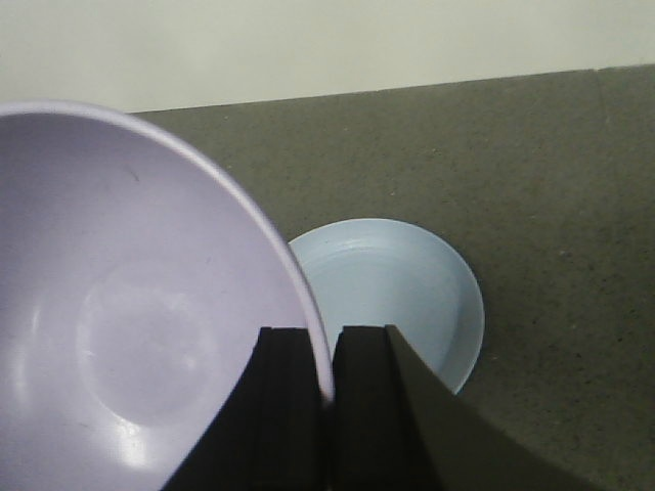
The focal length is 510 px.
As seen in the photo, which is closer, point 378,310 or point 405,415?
point 405,415

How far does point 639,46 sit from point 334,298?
468 mm

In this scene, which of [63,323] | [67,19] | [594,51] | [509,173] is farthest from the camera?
[67,19]

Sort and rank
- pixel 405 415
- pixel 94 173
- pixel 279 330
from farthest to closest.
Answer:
pixel 94 173
pixel 279 330
pixel 405 415

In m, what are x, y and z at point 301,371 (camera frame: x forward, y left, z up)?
(0.096, 0.005, -0.027)

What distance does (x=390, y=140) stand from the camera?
623 millimetres

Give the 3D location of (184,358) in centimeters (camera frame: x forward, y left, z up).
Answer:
(16.3, 4.6, -4.1)

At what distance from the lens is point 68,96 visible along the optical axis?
33.38 inches

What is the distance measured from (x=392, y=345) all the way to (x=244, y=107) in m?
0.722

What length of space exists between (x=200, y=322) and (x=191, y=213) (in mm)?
38

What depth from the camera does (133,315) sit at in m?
0.165

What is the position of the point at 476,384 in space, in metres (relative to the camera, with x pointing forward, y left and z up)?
(0.387, -0.112, -0.117)

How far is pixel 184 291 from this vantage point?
160mm

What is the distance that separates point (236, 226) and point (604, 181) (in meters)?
0.458

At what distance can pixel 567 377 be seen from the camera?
374 millimetres

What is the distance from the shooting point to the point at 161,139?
109 mm

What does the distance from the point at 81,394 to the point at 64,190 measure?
0.226ft

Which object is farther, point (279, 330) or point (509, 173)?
point (509, 173)

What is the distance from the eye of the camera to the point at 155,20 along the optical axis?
72.5cm

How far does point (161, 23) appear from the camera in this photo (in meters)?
0.725

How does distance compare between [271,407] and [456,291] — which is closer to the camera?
[271,407]

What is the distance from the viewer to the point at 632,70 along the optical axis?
597 mm

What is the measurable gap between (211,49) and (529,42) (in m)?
0.432
